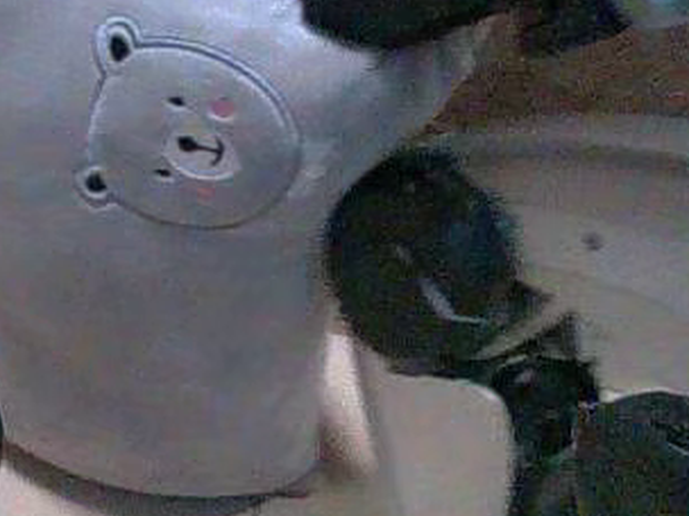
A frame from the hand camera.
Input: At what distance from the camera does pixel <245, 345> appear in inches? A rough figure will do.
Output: 18 in
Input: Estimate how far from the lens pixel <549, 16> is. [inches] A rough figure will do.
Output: 11 in
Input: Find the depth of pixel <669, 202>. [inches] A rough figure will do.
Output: 12 in
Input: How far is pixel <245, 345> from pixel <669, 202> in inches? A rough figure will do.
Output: 9 in
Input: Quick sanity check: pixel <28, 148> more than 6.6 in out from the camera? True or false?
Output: true
